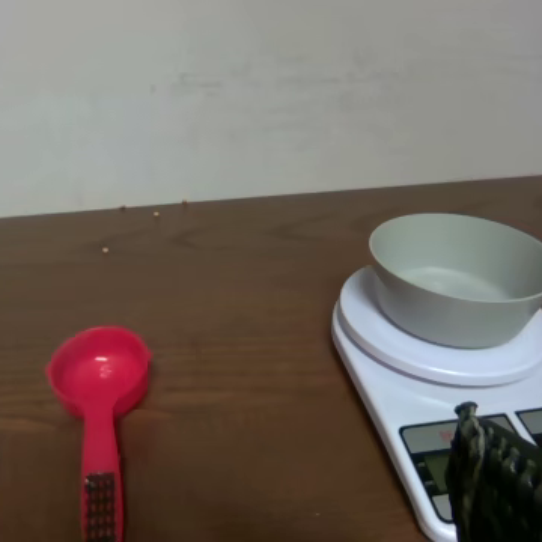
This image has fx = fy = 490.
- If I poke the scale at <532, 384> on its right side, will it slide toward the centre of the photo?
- yes
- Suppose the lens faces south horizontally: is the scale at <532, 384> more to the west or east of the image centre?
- west
